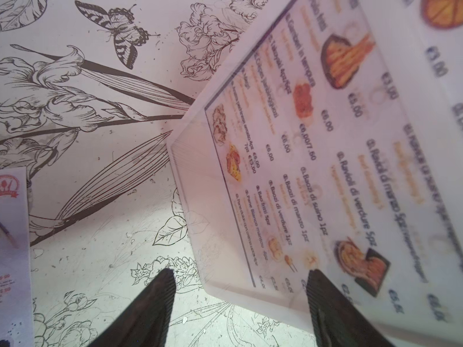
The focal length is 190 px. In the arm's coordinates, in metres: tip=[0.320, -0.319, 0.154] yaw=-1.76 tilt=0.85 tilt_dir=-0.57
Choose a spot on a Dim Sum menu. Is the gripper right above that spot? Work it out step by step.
Dim Sum menu: at (334, 150)
Spot straight below the gripper: (198, 256)
Gap right in the image ~ 0.027 m
Gap up in the image ~ 0.053 m
Image right, in the arm's axes = (cos(yaw), sin(yaw)) = (cos(-1.76), sin(-1.76)) = (-0.188, -0.982)
Image up, in the arm's axes = (-sin(yaw), cos(yaw)) = (0.982, -0.188)
Move = gap right * image right + gap up * image up = 0.027 * (-0.188, -0.982) + 0.053 * (0.982, -0.188) = (0.047, -0.036) m
Goal = tip + move = (0.320, -0.319) + (0.047, -0.036) = (0.367, -0.355) m
Distance to move = sqrt(0.047**2 + (-0.036)**2) = 0.059 m
Lined up (within 0.02 m)? 0.059 >= 0.02, so no
